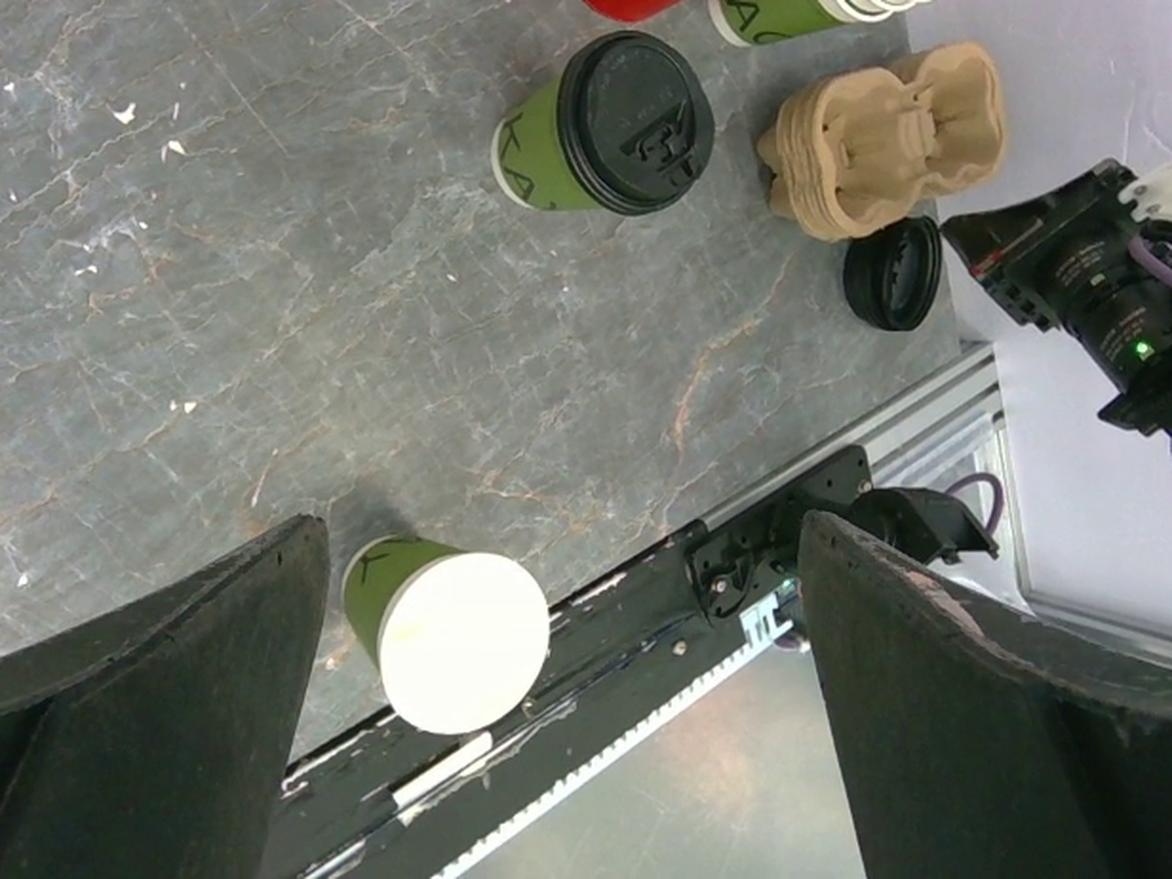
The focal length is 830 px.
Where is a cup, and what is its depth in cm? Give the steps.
Location: (442, 604)
Endpoints: (376, 662), (534, 579)
Span in the image = sqrt((534 - 376)**2 + (662 - 579)**2) = 178 px
Real span ~ 8.4 cm
Depth = focal length * real span / span in the image = 830 * 8.4 / 178 = 39.2 cm
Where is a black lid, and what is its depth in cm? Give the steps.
Location: (632, 103)
Endpoints: (594, 43), (673, 201)
Span in the image = sqrt((673 - 594)**2 + (201 - 43)**2) = 177 px
Real span ~ 8.5 cm
Depth = focal length * real span / span in the image = 830 * 8.5 / 177 = 39.9 cm
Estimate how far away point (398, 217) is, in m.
0.469
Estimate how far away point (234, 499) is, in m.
0.437
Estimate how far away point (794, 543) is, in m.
0.631
